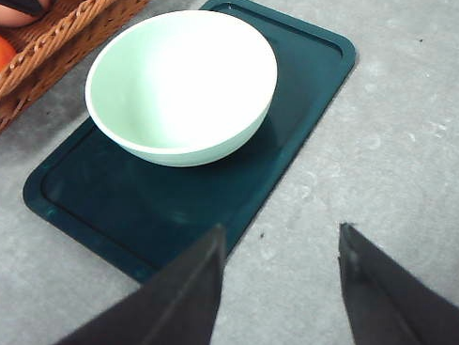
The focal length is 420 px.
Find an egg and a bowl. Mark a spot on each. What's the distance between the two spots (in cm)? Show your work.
Egg: pixel (7, 16), depth ≈ 38.0 cm
Bowl: pixel (180, 86), depth ≈ 35.0 cm
Difference in the image plane ≈ 17.4 cm
Depth difference = 38.0 - 35.0 = 3.0 cm
Distance = √(difference in the image plane² + depth difference²) = √(17.4² + 3.0²) = 17.7 cm
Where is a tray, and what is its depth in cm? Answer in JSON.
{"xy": [291, 92], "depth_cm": 36.7}
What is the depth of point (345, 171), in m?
0.327
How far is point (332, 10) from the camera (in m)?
0.427
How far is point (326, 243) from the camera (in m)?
0.297
